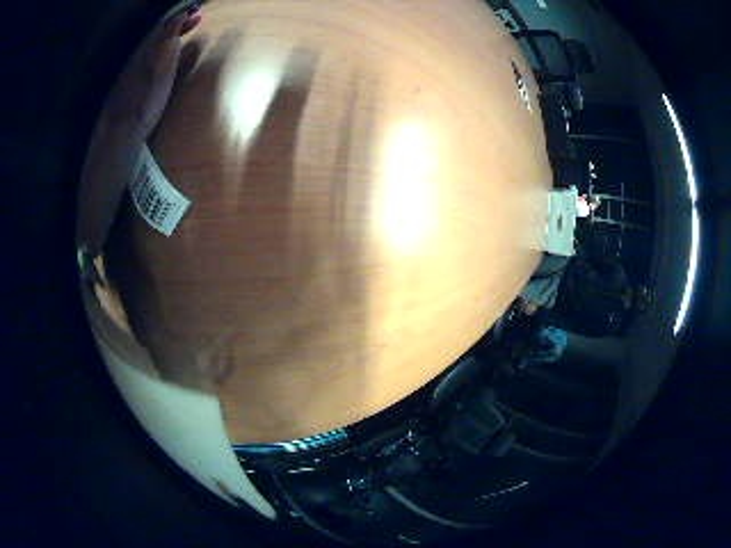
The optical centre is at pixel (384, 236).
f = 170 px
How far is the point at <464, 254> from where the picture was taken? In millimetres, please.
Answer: Maybe 192 millimetres.
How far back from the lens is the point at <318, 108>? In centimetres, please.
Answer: Estimated at 8.0 centimetres.
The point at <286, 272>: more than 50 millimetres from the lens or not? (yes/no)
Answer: yes
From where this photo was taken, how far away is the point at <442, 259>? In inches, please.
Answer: The camera is 6.5 inches from the point at <442, 259>.
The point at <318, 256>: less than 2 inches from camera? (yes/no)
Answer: no
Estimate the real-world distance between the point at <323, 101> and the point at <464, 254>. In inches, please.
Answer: I get 7.9 inches.
